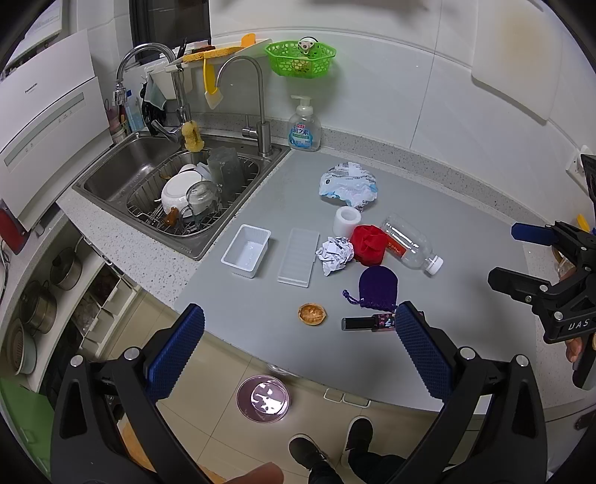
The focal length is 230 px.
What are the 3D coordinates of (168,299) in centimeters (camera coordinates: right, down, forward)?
(-20.9, 9.2, 32.4)

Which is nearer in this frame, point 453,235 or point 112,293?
point 453,235

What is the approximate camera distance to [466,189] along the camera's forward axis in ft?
1.603

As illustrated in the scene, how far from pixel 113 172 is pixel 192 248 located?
0.674 m

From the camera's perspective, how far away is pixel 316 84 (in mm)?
479

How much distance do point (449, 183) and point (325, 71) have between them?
0.425 meters

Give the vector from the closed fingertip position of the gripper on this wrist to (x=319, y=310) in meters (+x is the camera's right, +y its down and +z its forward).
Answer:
(0.032, 0.062, 0.186)

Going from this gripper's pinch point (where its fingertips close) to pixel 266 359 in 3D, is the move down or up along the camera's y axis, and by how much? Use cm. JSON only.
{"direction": "down", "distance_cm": 12.1}

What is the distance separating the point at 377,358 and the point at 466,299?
0.675 ft

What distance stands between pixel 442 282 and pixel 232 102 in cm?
72.0

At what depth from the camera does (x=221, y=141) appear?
63.4 cm

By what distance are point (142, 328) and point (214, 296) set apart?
1131 mm

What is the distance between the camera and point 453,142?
42.2 centimetres

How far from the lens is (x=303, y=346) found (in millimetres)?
290

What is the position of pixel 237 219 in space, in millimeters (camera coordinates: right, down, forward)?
(-114, -46, 432)

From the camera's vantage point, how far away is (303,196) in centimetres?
47.4

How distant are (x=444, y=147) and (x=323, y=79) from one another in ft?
1.126

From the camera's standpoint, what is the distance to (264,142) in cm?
54.3

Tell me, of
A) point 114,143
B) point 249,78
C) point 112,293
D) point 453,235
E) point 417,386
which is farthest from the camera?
point 112,293

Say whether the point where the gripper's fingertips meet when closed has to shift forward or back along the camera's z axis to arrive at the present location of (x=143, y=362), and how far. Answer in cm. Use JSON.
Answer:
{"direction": "back", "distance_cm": 6.9}

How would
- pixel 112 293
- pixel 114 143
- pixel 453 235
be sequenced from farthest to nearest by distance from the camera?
pixel 112 293
pixel 114 143
pixel 453 235

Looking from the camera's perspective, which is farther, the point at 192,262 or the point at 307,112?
the point at 307,112

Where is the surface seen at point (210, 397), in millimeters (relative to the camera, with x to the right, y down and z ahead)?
(-414, 741, 857)

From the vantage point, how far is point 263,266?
0.367 metres

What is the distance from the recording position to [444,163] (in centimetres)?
48.1

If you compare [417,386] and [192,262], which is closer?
[417,386]

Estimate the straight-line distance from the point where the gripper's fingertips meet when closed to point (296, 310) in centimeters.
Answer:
20.3
